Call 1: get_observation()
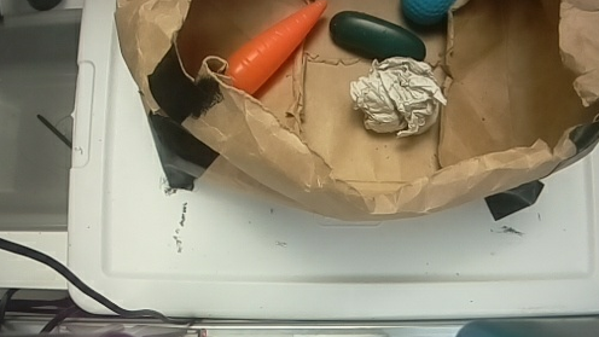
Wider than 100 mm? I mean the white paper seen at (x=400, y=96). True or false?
false
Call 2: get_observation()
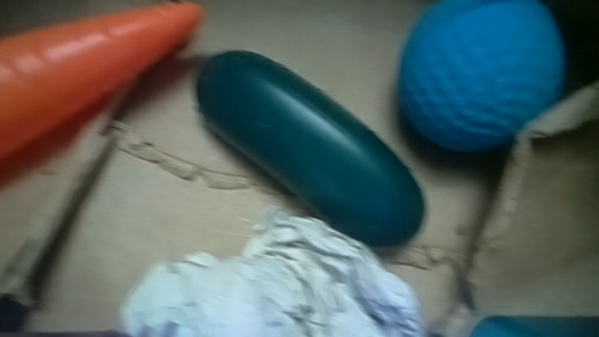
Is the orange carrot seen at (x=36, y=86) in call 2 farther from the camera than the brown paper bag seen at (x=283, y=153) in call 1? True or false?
false
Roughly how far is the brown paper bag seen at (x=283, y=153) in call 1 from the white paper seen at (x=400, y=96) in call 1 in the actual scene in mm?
about 131 mm
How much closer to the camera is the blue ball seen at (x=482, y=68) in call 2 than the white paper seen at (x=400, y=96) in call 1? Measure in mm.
172 mm
